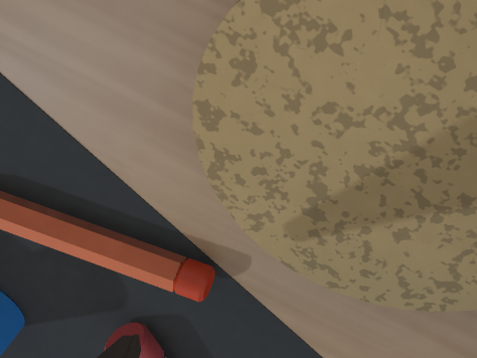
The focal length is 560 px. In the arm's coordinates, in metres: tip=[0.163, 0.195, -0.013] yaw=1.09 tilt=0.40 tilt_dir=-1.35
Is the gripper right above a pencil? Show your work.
Pencil: pixel (91, 242)
Going straight down, the gripper lands at: (339, 284)
Offset right in the picture ≈ -0.071 m
Offset up in the picture ≈ 0.004 m
Picture right, in the arm's axes = (cos(yaw), sin(yaw)) = (cos(1.09), sin(1.09)) = (0.462, 0.887)
Picture up, in the arm's axes = (-sin(yaw), cos(yaw)) = (-0.887, 0.462)
Move = offset right × picture right + offset up × picture up = -0.071 × (0.462, 0.887) + 0.004 × (-0.887, 0.462) = (-0.036, -0.061) m
Goal = tip + move = (0.163, 0.195) + (-0.036, -0.061) = (0.127, 0.134) m
Distance to move = √((-0.036)² + (-0.061)²) = 0.071 m
Lined up (within 0.02 m)? 0.071 ≥ 0.02, so no
